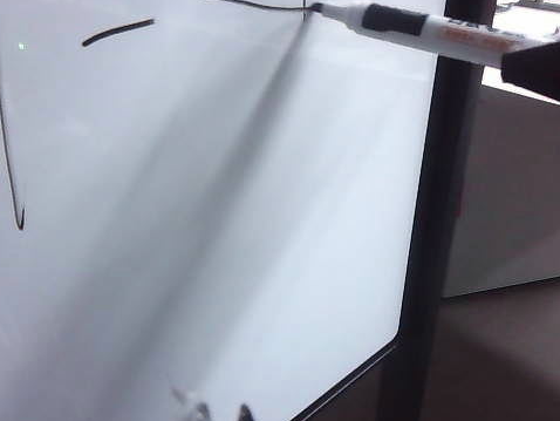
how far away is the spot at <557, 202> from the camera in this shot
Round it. Approx. 57 inches
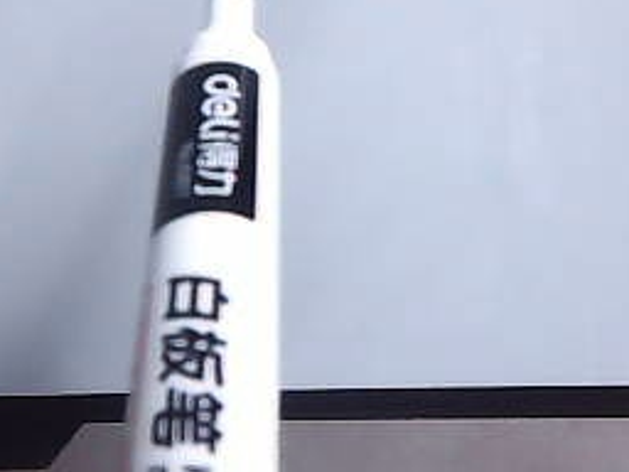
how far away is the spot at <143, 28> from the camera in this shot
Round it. Approx. 15 inches
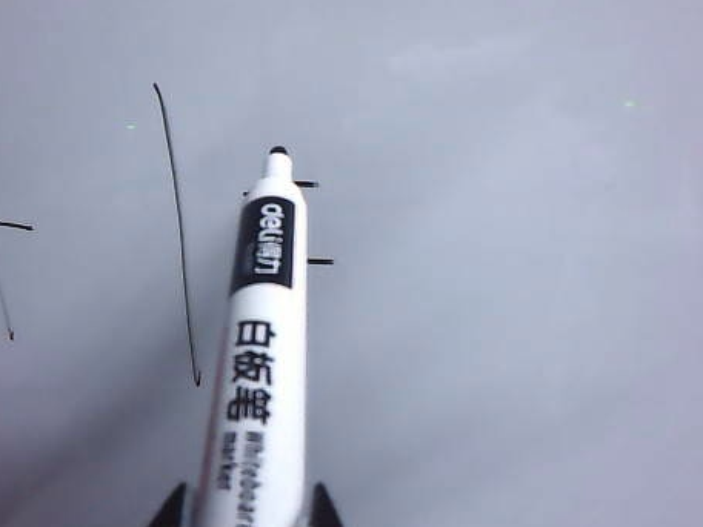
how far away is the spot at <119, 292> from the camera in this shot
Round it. Approx. 11 inches
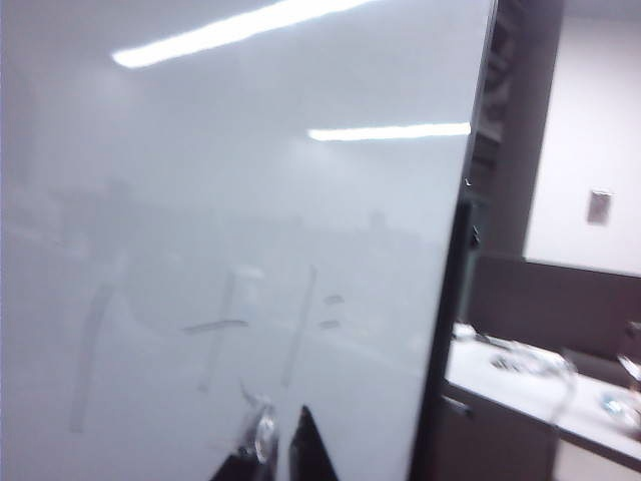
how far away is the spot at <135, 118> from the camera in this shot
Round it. Approx. 13 inches
